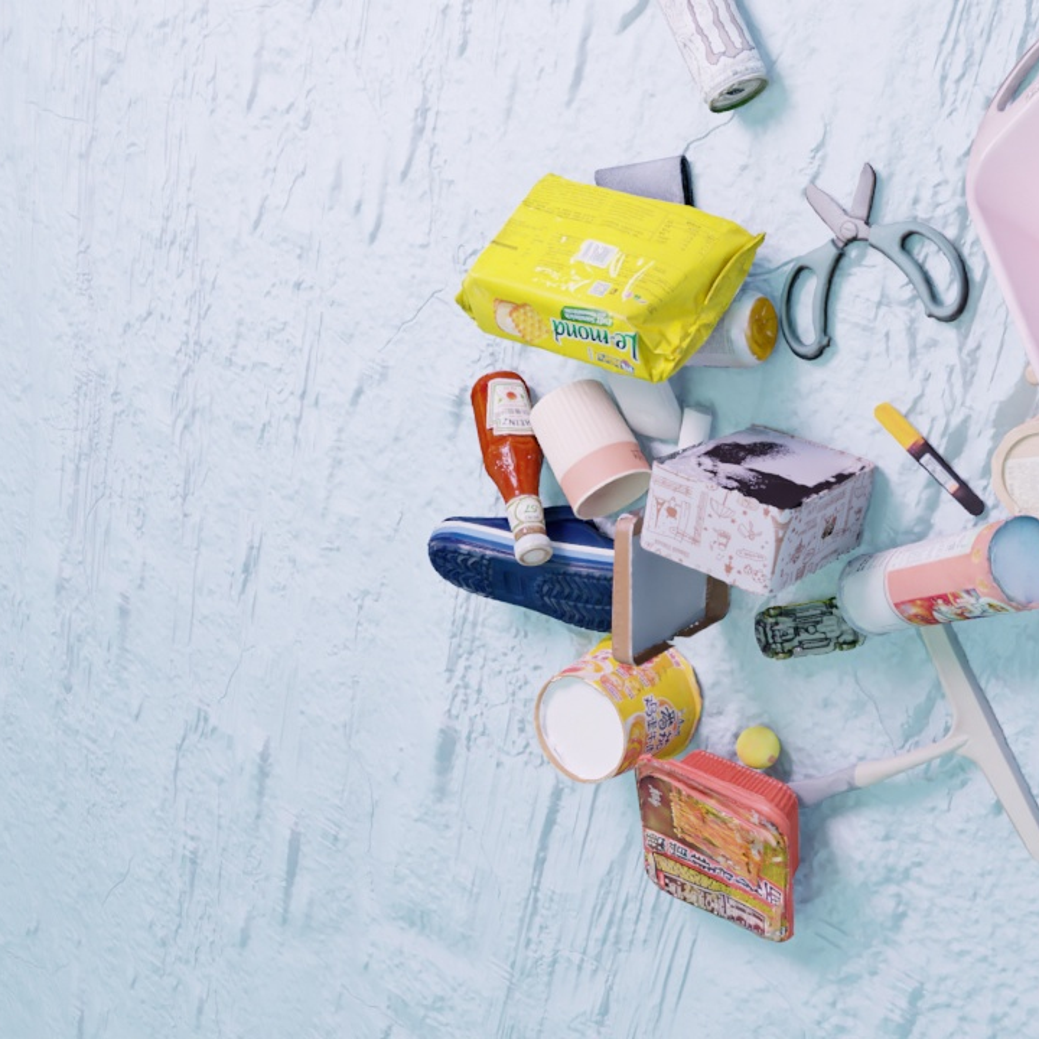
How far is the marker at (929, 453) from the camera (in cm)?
109.2
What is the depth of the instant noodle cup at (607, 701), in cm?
127.2
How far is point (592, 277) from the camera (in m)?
1.087
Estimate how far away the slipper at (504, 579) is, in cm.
128.2
